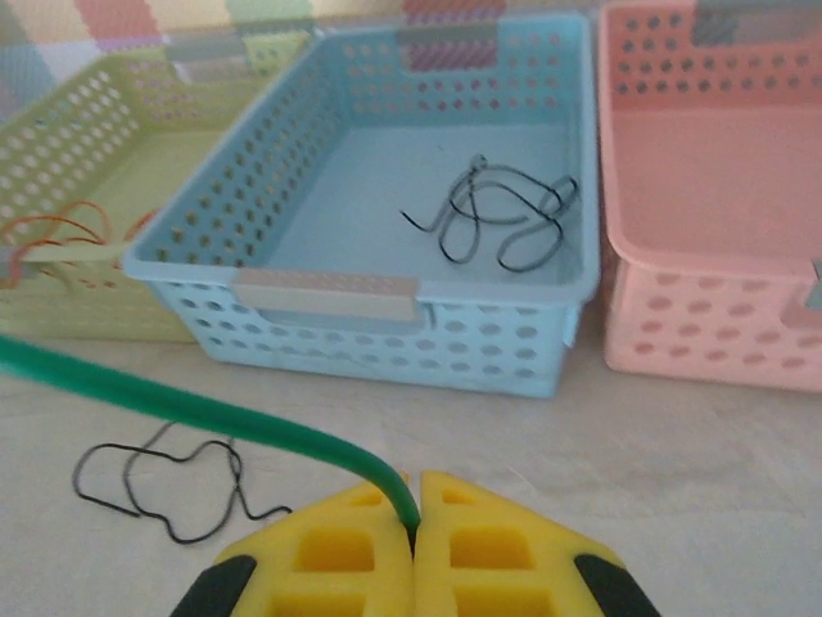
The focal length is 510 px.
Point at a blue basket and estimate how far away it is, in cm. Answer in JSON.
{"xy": [284, 256], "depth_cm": 34.5}
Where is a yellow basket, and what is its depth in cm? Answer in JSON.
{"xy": [116, 140], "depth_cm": 47.5}
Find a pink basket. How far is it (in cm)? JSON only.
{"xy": [712, 127], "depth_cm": 37.7}
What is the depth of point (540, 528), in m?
0.07
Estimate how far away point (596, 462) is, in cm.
21.9
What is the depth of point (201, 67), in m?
0.46
